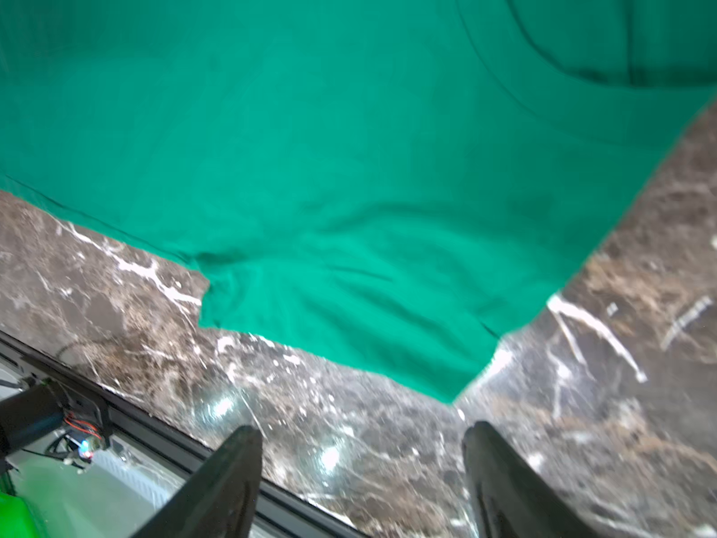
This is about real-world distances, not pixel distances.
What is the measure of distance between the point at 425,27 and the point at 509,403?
0.195m

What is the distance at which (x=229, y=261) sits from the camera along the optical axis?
0.782ft

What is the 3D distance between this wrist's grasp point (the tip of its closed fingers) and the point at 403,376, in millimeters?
104

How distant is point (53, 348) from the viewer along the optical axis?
416 mm

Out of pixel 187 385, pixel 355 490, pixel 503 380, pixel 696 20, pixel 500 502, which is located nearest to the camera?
pixel 500 502

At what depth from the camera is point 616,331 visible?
5.78 inches

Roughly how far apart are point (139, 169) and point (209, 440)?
251 millimetres

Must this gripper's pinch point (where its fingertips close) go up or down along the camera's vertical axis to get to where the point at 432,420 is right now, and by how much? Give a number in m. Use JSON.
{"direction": "down", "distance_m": 0.044}

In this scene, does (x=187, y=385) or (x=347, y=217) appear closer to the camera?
(x=347, y=217)

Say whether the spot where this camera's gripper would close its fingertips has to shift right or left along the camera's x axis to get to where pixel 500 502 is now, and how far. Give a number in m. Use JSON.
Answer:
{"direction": "right", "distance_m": 0.034}

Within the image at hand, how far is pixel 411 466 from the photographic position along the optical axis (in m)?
0.215

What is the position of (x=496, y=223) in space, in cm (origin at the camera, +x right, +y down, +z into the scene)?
(7.2, -2.2, 15.5)

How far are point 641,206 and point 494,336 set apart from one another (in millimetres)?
87

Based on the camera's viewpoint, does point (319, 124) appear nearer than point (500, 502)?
No

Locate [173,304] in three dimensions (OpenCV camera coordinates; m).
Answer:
(-0.173, 0.031, 0.285)

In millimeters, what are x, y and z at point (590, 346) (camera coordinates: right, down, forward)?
(119, 37, 153)

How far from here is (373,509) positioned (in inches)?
9.43

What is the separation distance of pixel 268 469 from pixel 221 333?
12.7 centimetres

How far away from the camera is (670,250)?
0.132 metres

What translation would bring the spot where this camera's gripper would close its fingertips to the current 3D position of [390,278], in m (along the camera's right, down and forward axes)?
(0.018, -0.045, 0.091)

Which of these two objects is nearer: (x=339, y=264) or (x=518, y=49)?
(x=518, y=49)

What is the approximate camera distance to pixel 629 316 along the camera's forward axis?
14.3 cm

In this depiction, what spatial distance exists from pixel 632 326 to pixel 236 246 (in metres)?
0.245

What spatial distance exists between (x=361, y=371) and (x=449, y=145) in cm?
14.7

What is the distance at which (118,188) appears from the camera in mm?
277

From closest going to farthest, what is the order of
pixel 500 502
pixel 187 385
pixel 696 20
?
pixel 500 502
pixel 696 20
pixel 187 385

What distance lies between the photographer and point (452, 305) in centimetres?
17.5
